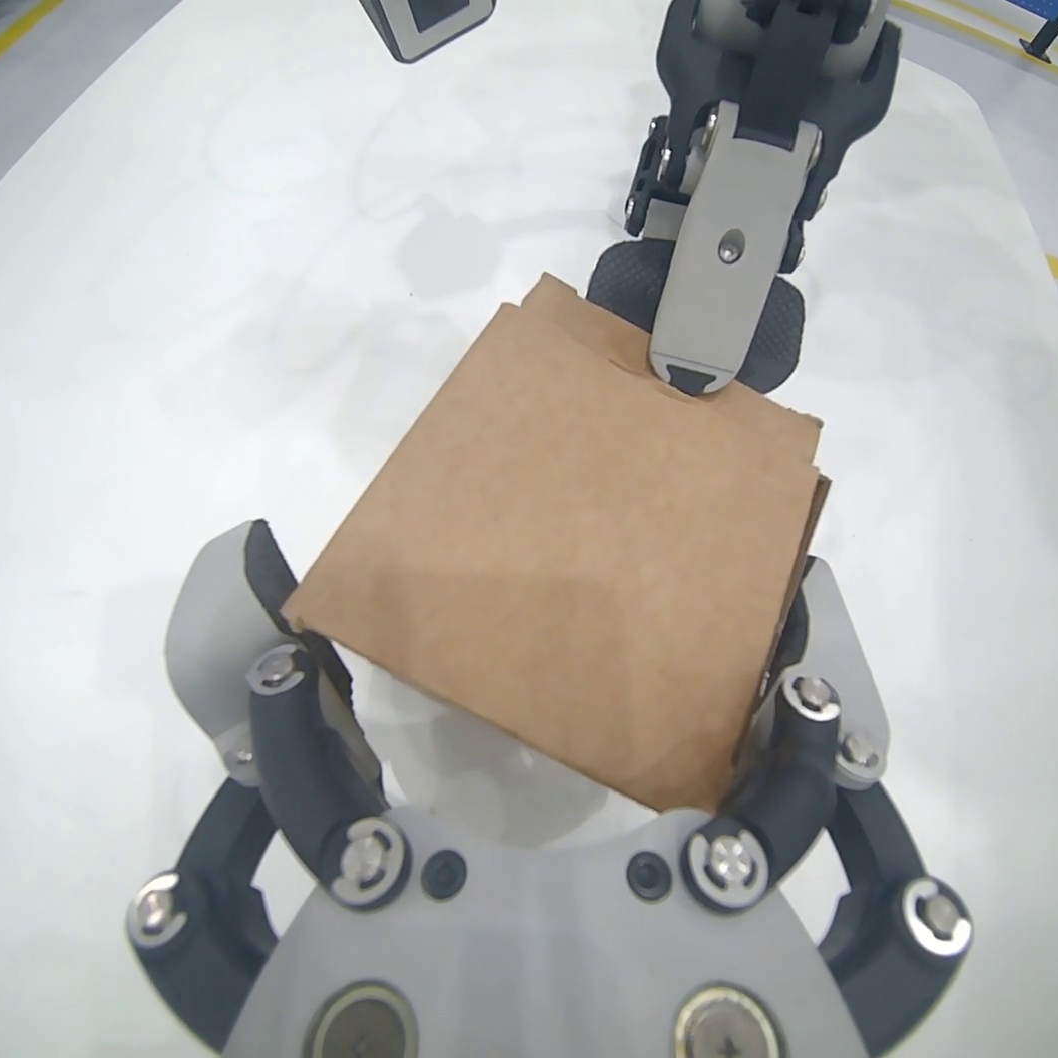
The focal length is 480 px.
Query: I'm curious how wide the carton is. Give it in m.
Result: around 0.085 m
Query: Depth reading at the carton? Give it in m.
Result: around 0.092 m
